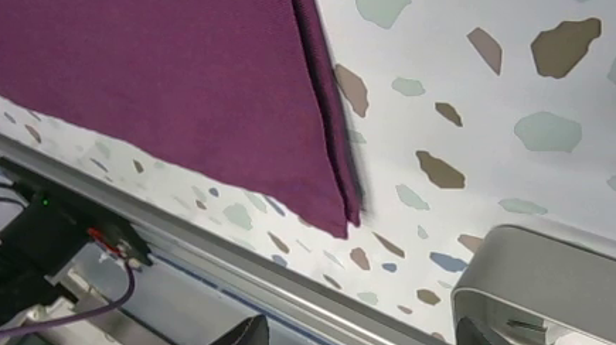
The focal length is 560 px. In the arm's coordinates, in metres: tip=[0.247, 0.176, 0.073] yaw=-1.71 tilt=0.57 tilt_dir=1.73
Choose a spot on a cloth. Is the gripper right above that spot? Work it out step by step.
Cloth: at (159, 28)
Going straight down, the gripper lands at: (473, 158)
Error right in the image ≈ -0.131 m
Error up in the image ≈ -0.001 m
Image right, in the arm's axes = (cos(yaw), sin(yaw)) = (cos(-1.71), sin(-1.71)) = (-0.139, -0.990)
Image up, in the arm's axes = (-sin(yaw), cos(yaw)) = (0.990, -0.139)
Move = error right × image right + error up × image up = -0.131 × (-0.139, -0.990) + (-0.001) × (0.990, -0.139) = (0.017, 0.130) m
Target = tip + move = (0.247, 0.176) + (0.017, 0.130) = (0.264, 0.306) m
Distance to move = √(0.017² + 0.130²) = 0.131 m
Lined up (within 0.02 m)? 0.131 ≥ 0.02, so no
